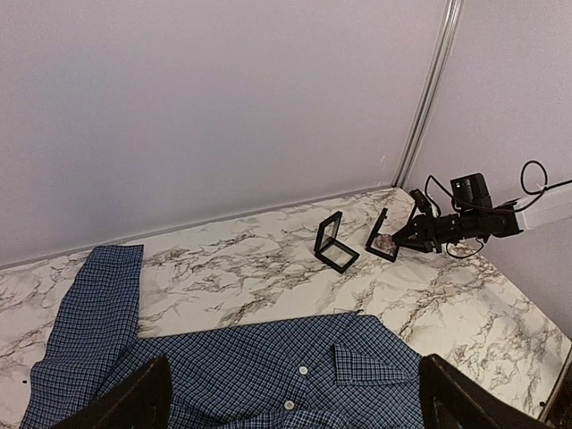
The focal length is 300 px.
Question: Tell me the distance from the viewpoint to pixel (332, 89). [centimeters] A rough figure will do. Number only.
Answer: 63

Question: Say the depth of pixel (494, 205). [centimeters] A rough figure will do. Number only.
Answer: 68

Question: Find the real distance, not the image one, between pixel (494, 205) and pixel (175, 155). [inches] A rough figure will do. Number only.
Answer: 31

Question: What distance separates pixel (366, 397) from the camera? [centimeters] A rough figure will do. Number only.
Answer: 37

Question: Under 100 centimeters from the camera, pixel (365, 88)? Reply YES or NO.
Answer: YES.

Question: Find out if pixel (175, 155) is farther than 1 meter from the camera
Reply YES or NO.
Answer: NO.

